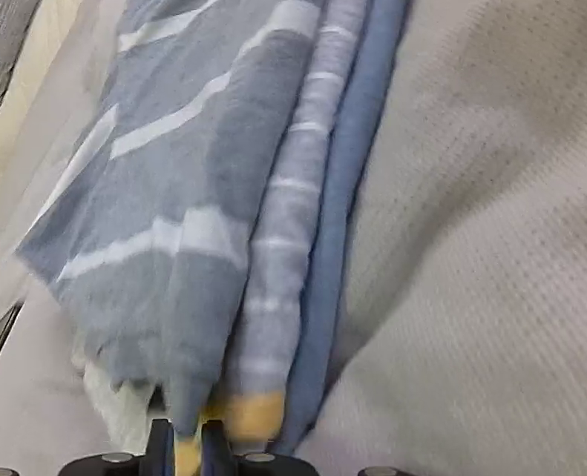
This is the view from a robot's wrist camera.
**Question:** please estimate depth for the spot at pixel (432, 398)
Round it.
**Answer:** 11 centimetres.

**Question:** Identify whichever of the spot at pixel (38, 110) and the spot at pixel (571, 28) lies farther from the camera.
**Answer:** The spot at pixel (38, 110).

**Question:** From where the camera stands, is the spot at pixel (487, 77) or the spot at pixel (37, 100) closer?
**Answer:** The spot at pixel (487, 77).

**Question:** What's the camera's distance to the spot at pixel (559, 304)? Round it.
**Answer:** 9 centimetres.

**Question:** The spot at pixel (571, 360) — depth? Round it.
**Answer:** 8 centimetres.

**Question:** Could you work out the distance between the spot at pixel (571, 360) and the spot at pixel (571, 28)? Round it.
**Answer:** 7 centimetres.

